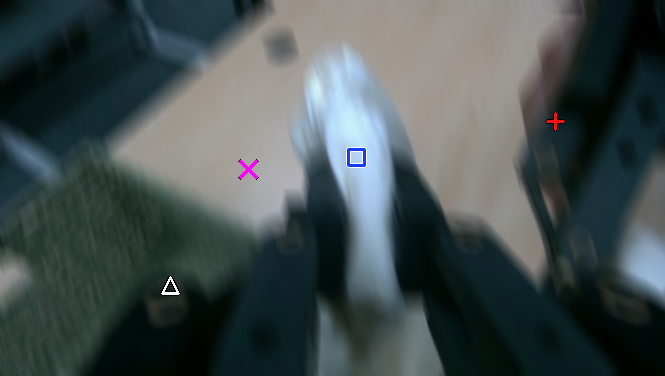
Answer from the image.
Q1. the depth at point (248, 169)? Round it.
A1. 37 cm

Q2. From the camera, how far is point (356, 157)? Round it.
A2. 10 cm

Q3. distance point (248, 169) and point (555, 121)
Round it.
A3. 32 cm

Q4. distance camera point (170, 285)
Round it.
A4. 6 cm

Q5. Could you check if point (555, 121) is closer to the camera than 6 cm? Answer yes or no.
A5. no

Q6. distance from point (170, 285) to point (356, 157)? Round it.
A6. 6 cm

